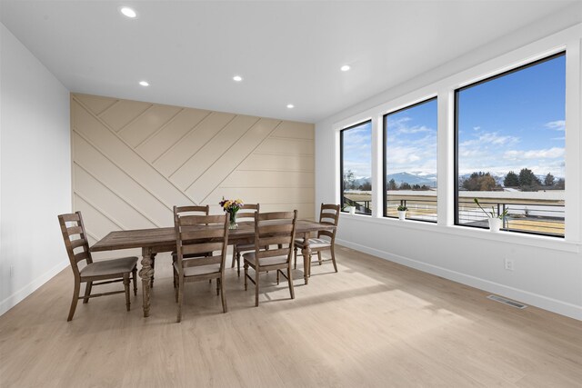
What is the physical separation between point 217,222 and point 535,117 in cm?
355

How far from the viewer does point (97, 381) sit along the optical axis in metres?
1.66

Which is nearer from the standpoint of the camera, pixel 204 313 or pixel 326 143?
pixel 204 313

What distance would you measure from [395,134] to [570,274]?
2.87 metres

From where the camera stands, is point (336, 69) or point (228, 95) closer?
point (336, 69)

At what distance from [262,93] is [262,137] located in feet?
4.74

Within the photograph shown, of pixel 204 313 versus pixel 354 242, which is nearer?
pixel 204 313

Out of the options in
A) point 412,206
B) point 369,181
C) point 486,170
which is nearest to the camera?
point 486,170

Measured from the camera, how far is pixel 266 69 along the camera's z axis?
3.65 metres

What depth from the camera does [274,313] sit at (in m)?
2.57

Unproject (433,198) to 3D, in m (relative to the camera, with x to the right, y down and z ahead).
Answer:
(2.10, 0.07, 3.93)

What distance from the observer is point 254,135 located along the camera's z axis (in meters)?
5.77

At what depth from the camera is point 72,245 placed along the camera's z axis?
2369 millimetres

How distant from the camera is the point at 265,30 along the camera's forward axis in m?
2.74

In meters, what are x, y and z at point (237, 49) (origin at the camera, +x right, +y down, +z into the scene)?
(-0.62, -1.69, 3.12)

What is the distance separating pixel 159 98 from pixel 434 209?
489 cm

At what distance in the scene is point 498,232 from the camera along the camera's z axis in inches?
117

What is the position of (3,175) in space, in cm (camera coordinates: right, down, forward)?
(-283, -18, 262)

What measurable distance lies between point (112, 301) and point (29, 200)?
1.57m

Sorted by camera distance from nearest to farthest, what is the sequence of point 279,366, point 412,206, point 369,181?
point 279,366, point 412,206, point 369,181

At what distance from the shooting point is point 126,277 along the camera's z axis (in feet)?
8.23

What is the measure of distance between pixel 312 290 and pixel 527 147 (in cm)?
289

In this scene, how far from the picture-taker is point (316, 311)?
261cm
